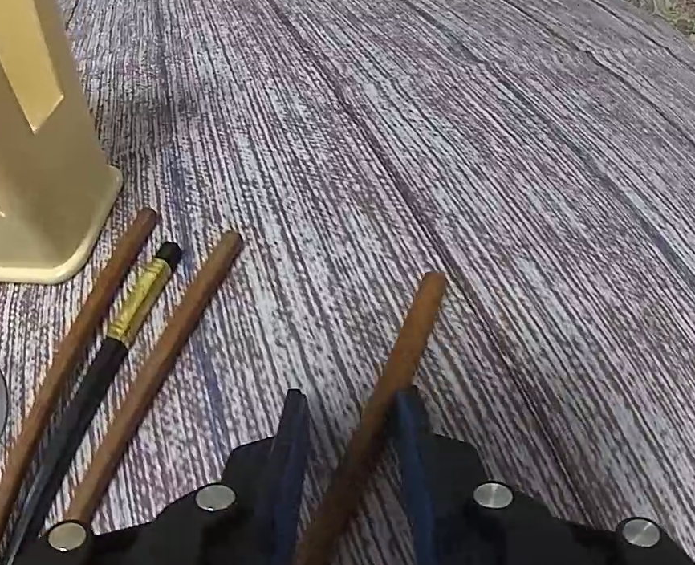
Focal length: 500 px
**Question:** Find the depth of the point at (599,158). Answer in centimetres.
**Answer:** roughly 19.1 centimetres

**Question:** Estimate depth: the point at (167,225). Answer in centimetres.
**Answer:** roughly 17.8 centimetres

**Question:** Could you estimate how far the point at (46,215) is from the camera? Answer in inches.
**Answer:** roughly 5.8 inches

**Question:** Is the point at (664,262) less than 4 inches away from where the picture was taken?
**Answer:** no

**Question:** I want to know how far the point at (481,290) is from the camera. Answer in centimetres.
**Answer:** roughly 15.2 centimetres

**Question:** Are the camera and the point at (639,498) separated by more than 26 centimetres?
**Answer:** no

